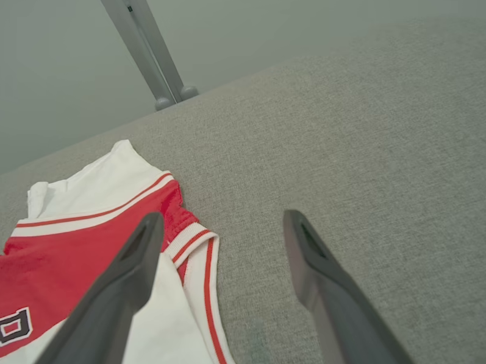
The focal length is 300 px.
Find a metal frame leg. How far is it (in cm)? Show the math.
Location: (138, 38)
Edge pixels: (125, 45), (158, 28)
Size in the image = √((158 - 125)² + (45 - 28)²) = 37 px
True size ≈ 7.5 cm
Distance from the camera = focal length × true size / size in the image = 300 × 7.5 / 37 = 60.8 cm
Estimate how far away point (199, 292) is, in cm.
18.7
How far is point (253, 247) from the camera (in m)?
0.200
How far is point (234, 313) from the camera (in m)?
0.177
